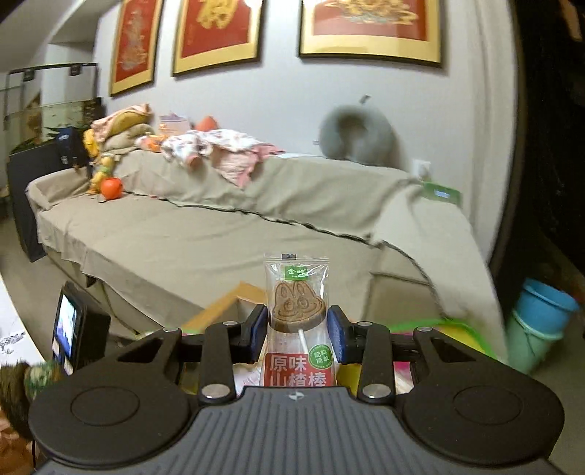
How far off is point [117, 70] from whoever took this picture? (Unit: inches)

61.4 inches

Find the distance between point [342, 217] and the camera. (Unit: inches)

41.3 inches

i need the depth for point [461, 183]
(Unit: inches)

40.3 inches

